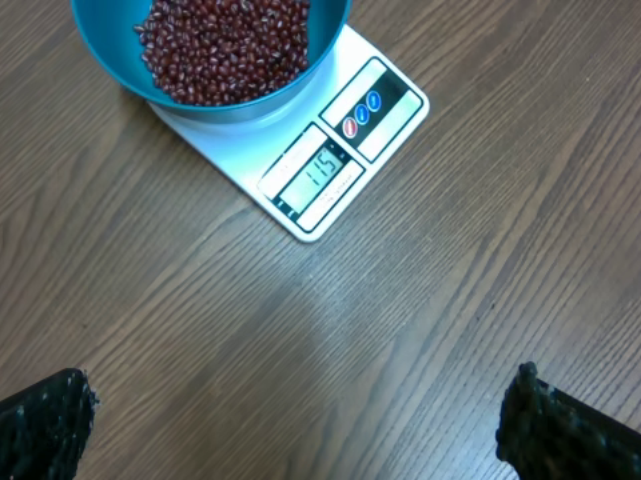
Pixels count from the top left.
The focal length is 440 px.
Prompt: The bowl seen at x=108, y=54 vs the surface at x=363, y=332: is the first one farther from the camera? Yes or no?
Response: no

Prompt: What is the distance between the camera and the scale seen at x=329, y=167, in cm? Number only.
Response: 33.0

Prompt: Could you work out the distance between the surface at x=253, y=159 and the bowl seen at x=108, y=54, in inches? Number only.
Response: 4.5

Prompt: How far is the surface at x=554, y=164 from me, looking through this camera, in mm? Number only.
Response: 362

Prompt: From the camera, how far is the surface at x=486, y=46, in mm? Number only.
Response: 372

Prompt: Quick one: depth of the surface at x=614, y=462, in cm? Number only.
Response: 6.5

